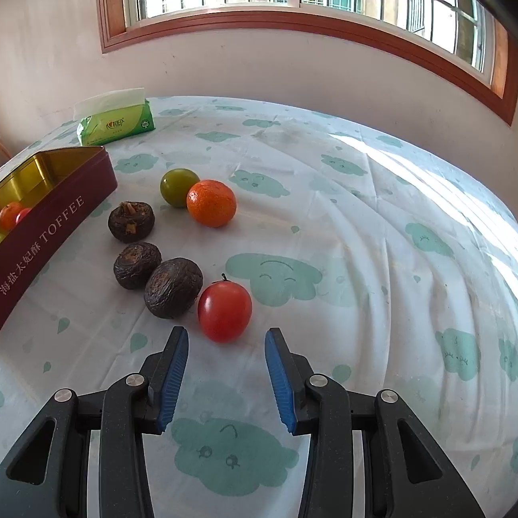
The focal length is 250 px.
the red tomato at pixel (224,306) physical width: 3.0 cm
nearest to cam (the red tomato at pixel (224,306)|the green tomato at pixel (176,184)): The red tomato
the dark brown fruit at pixel (174,286) distance from lens: 13.4 cm
